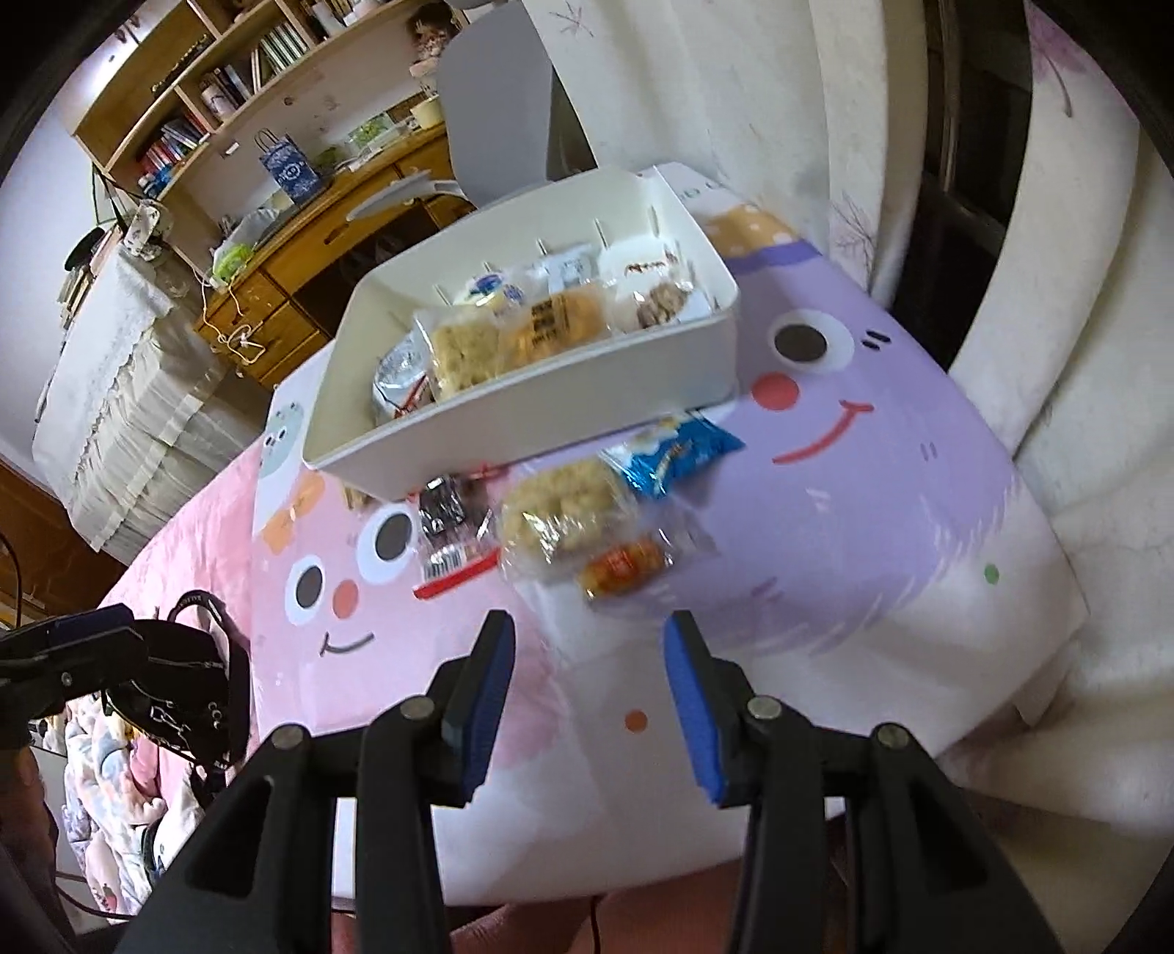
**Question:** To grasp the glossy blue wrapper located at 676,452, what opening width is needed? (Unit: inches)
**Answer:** 1.4

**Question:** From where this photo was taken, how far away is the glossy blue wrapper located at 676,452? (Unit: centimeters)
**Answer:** 25.1

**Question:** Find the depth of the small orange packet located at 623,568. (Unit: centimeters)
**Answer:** 24.5

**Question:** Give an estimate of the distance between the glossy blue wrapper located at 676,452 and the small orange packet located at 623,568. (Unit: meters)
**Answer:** 0.072

